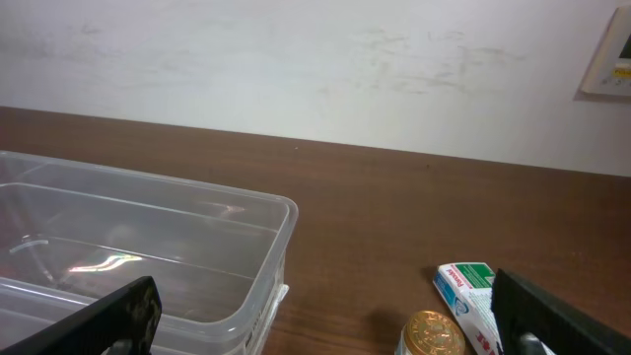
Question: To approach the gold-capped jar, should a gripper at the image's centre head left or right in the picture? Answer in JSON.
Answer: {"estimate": "right"}

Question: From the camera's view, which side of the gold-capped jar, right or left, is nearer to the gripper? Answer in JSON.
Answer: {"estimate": "left"}

